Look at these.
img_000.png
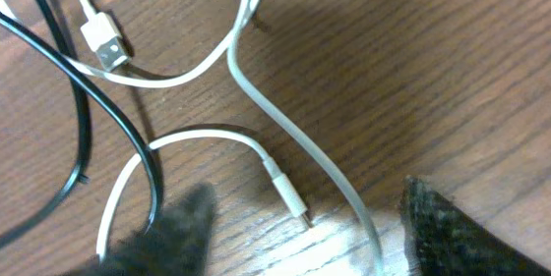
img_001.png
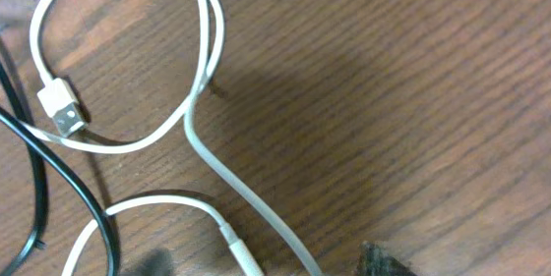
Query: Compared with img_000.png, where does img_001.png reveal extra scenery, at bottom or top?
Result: top
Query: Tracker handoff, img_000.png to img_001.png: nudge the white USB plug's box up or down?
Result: down
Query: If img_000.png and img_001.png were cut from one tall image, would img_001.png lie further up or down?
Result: up
